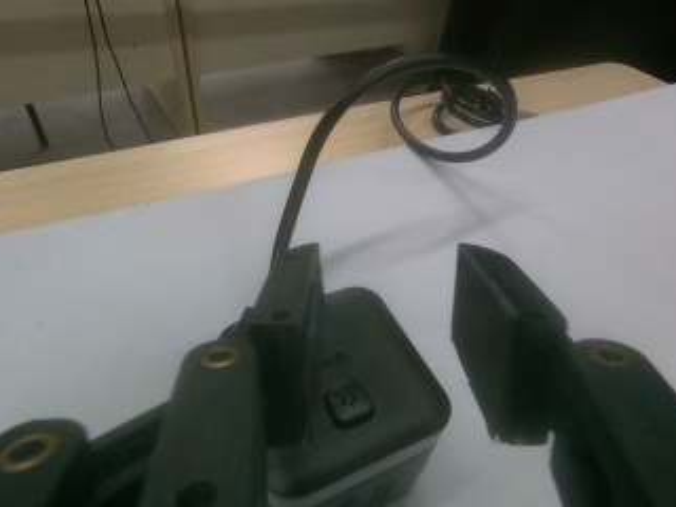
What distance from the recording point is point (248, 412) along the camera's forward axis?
0.064 metres

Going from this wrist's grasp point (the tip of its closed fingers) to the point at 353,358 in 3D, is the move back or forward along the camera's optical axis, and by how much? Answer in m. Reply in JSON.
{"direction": "forward", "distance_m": 0.032}

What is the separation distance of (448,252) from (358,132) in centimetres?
17.0

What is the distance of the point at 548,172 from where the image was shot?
33.8cm

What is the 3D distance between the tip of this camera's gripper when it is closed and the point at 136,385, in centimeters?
13.6

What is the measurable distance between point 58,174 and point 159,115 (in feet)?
4.429

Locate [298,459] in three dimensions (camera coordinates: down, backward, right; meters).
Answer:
(0.055, -0.122, -0.010)

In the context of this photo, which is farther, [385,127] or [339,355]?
[385,127]

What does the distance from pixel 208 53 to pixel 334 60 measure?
0.703 meters

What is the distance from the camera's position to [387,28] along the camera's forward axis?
155.2cm

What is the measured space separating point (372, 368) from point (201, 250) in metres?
0.145

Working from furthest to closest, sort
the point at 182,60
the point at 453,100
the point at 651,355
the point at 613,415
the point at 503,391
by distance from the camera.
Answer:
the point at 182,60 > the point at 453,100 > the point at 651,355 > the point at 503,391 > the point at 613,415

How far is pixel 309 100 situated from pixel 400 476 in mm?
1613

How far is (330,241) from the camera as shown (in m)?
0.266

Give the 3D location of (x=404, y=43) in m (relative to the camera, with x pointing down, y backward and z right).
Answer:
(-0.753, -1.635, 0.239)

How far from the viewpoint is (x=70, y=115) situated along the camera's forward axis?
5.040ft

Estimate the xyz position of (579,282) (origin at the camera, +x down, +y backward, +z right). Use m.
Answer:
(0.016, -0.259, 0.138)

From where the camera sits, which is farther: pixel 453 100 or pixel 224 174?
pixel 453 100

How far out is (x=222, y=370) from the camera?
0.240 feet

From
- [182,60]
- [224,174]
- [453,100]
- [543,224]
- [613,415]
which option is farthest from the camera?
[182,60]

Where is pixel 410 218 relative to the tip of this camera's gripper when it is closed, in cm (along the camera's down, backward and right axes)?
(-2.9, -17.3, 3.4)

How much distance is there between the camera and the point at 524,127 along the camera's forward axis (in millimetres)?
382

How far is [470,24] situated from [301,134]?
1.248 meters

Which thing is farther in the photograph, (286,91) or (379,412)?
(286,91)

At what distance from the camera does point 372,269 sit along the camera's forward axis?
253mm

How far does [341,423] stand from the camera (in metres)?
0.129

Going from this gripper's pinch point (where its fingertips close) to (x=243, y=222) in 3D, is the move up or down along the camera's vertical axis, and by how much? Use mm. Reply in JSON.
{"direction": "up", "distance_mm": 26}
